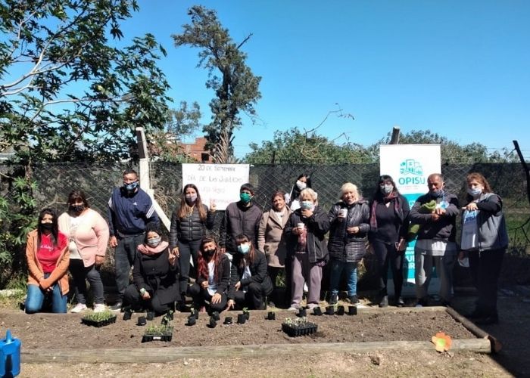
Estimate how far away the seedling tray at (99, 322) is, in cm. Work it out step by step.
Edges: (80, 322), (116, 320)
Real size ≈ 38.4 cm
Size in the image = √((116 − 80)² + (322 − 320)²) = 36 px
Focal length ≈ 410 px
Depth = focal length × real size / size in the image = 410 × 38.4 / 36 = 437.3 cm
